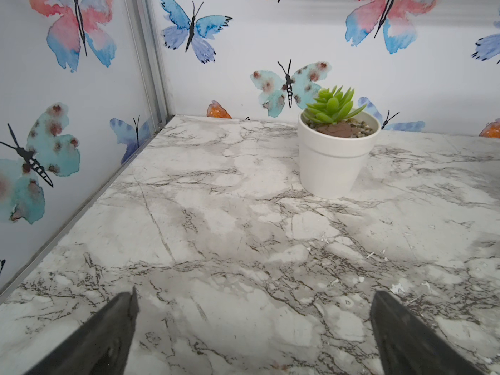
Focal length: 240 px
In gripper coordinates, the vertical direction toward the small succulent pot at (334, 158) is down.
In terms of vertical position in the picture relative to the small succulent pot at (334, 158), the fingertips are further down.
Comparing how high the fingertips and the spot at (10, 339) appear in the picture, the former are higher.
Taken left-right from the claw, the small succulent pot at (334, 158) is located 9.5 cm right.
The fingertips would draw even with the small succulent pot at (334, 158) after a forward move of 17.7 cm.
